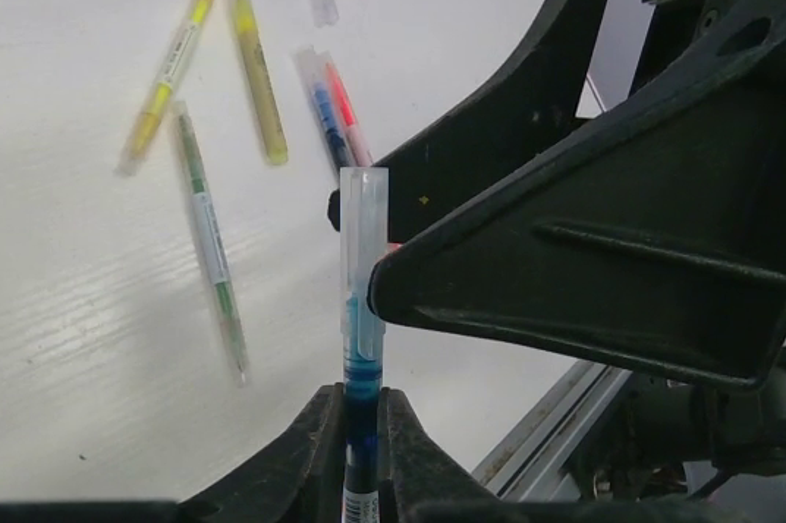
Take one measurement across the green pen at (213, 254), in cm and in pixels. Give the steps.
Real span ≈ 15.3 cm
Opposite edges: (177, 103), (244, 383)
Span in the image = √((244 − 177)² + (383 − 103)²) = 288 px
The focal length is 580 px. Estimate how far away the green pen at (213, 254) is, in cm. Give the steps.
Distance = focal length × real span / span in the image = 580 × 15.3 / 288 = 30.8 cm
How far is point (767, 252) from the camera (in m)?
0.11
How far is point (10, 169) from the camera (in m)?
0.25
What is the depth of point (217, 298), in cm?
29.2
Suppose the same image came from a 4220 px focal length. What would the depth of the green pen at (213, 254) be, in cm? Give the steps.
Distance = focal length × real span / span in the image = 4220 × 15.3 / 288 = 224.2 cm
